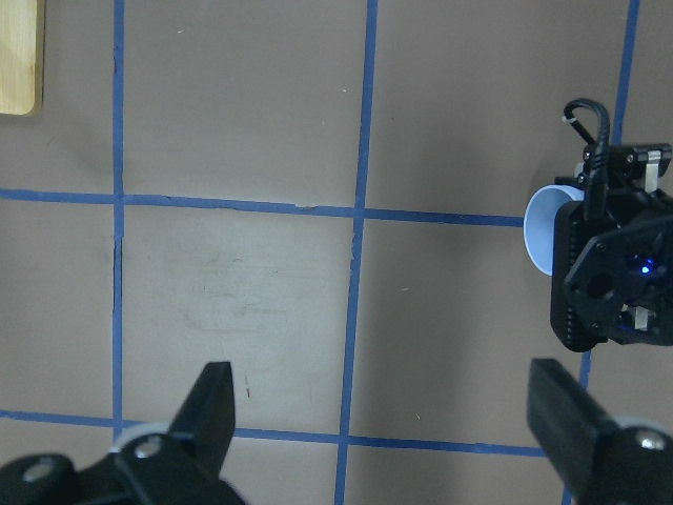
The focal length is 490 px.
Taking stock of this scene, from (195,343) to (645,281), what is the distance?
40.2 cm

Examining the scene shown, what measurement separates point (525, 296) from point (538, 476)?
0.194 metres

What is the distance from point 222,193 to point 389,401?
270 millimetres

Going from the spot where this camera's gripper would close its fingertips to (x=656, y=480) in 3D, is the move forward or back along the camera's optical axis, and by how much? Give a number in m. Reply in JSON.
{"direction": "back", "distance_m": 0.077}

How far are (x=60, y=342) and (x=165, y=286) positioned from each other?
128mm

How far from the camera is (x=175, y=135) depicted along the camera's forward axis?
0.477 m

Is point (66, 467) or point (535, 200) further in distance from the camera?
point (535, 200)

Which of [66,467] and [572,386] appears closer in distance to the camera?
[66,467]

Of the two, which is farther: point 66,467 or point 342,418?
point 342,418

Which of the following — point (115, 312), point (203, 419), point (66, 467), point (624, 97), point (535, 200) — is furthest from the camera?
point (115, 312)

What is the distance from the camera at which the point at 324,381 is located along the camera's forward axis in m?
0.505

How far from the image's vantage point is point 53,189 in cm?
48.6

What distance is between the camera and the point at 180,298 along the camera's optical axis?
1.632ft

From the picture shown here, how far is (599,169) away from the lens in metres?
0.330

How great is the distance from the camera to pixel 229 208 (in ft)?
1.590

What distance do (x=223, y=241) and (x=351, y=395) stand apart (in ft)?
0.668

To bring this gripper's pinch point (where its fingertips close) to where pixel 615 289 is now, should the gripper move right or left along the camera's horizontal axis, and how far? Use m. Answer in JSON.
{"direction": "right", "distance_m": 0.141}

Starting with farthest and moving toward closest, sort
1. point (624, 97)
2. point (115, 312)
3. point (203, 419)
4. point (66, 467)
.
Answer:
point (115, 312) > point (624, 97) > point (203, 419) > point (66, 467)

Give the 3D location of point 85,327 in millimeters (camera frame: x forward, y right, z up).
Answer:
(504, -266, -79)

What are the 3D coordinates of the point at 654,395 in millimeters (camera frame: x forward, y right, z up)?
(499, 315, -147)

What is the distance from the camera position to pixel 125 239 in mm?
491

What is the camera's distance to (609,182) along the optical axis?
0.337m

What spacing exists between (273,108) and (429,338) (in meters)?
0.273

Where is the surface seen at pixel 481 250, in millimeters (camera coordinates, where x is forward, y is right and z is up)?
(484, 134, 0)

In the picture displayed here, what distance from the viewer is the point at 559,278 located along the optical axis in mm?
306

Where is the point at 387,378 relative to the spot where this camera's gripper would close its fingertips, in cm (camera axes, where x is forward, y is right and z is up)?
(34.4, 3.2, -9.2)

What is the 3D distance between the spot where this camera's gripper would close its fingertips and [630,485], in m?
0.088
